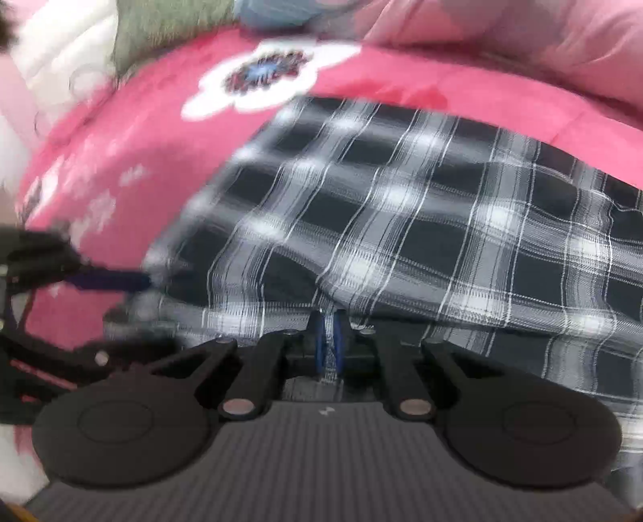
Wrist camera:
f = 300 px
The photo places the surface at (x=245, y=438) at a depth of 4.8 centimetres.
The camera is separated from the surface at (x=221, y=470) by 3.9 centimetres.
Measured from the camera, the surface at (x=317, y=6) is 29.4 centimetres away.
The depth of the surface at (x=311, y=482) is 3.8 centimetres.
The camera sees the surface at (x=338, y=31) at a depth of 32.8 centimetres.
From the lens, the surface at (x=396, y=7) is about 25.1 centimetres away.
